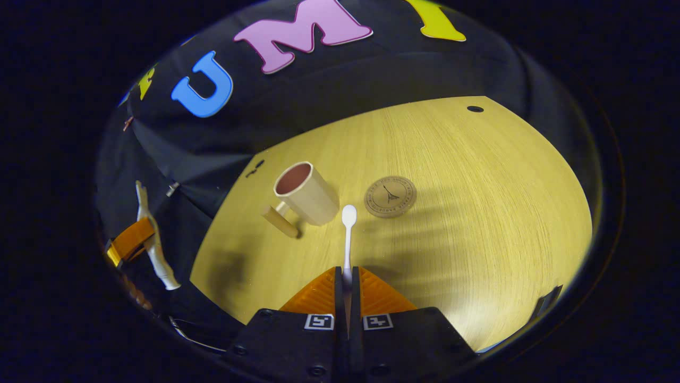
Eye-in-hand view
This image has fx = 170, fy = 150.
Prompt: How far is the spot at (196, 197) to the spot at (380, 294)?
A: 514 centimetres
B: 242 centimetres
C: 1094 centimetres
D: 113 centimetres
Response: D

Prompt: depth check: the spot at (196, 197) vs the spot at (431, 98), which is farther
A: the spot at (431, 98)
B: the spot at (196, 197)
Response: B

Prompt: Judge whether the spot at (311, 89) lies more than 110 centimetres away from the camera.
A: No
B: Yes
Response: A

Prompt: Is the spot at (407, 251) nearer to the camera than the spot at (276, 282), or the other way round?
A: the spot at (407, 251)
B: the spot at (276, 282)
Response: A

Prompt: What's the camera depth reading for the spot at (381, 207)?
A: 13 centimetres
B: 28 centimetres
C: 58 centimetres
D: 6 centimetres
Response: B

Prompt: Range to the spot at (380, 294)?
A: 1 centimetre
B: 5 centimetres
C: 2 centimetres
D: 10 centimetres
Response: D

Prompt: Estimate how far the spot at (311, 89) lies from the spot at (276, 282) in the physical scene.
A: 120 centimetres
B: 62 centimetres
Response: B

